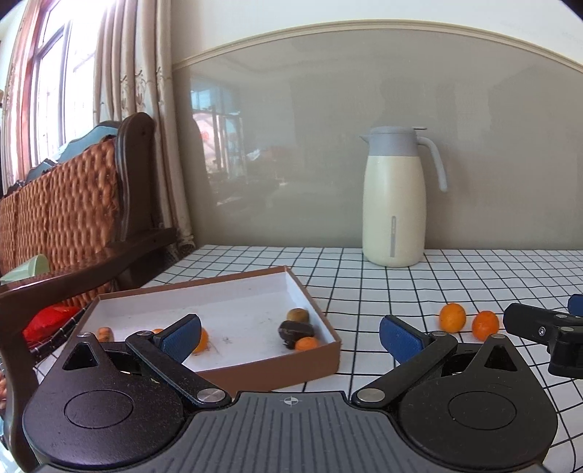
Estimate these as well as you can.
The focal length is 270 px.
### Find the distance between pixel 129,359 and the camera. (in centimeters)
Somewhere near 7.9 cm.

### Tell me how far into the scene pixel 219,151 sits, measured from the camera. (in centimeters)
67.4 cm from the camera.

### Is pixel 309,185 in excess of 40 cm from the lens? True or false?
True.

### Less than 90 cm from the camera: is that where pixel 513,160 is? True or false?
True.

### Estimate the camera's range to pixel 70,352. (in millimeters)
66 mm from the camera.

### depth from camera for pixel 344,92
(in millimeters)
Close to 544 mm.

